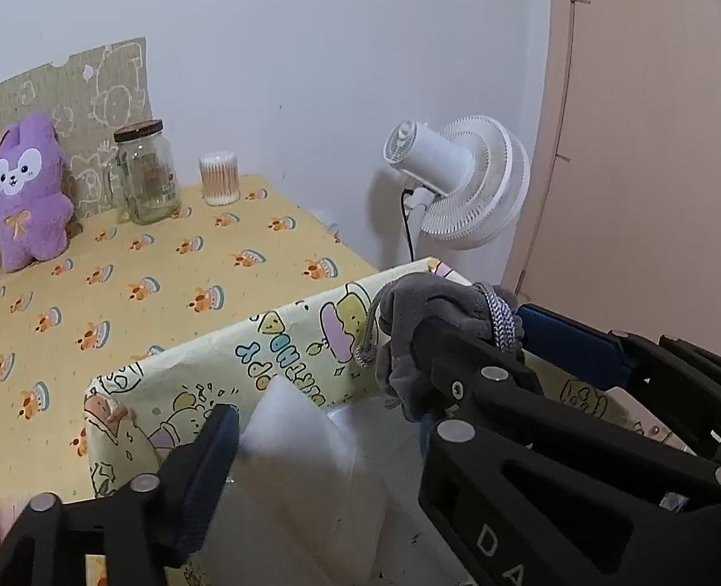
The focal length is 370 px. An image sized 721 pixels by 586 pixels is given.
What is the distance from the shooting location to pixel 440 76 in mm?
750

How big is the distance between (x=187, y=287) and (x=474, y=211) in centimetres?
50.9

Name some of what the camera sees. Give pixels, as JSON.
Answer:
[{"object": "white foam-looking block", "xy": [317, 473]}]

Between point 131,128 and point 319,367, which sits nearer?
point 319,367

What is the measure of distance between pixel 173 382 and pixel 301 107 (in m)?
0.618

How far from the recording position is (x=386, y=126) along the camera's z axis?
0.752m

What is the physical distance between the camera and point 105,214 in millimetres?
490

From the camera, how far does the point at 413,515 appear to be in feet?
0.574

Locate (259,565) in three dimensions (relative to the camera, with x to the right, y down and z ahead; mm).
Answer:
(-47, 136, 142)

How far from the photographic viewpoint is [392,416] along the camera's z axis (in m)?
0.225

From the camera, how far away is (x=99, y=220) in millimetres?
474

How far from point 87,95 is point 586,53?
1.176m

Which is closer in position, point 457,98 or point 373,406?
point 373,406

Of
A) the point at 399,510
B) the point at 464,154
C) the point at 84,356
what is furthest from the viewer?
the point at 464,154

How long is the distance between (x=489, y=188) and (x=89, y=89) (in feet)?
2.273

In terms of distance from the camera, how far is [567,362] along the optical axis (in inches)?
4.77

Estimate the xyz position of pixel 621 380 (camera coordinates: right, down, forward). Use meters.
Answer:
(0.090, 0.028, 0.101)

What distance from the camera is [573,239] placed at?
102.1cm
